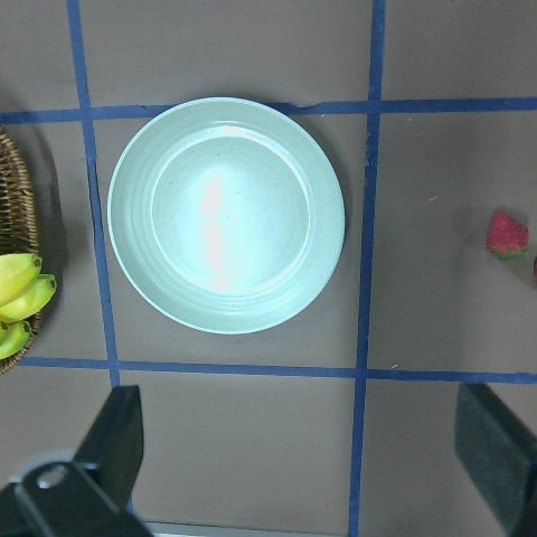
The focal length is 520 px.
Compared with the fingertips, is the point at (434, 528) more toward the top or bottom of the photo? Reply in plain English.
The point at (434, 528) is closer to the bottom edge than the fingertips.
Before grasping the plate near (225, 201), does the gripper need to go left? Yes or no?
yes
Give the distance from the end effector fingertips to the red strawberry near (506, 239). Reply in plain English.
The red strawberry near (506, 239) is located 31.3 cm from the end effector's fingertips.
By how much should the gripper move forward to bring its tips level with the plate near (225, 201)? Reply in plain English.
The forward offset of the plate near (225, 201) from the gripper's fingertips along the approach axis is 29.7 cm.
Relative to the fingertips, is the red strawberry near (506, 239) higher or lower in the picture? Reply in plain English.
In the picture, the red strawberry near (506, 239) appears higher than the fingertips.
